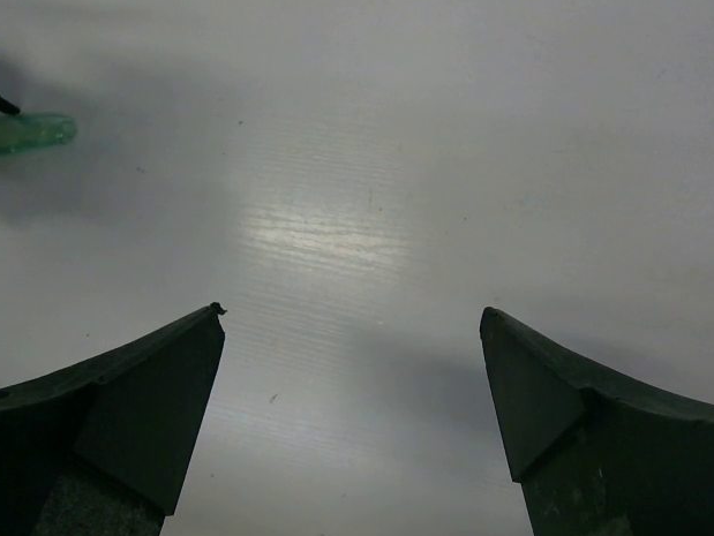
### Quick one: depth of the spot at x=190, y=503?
292 mm

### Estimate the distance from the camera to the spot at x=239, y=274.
292 mm

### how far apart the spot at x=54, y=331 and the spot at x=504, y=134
324 mm

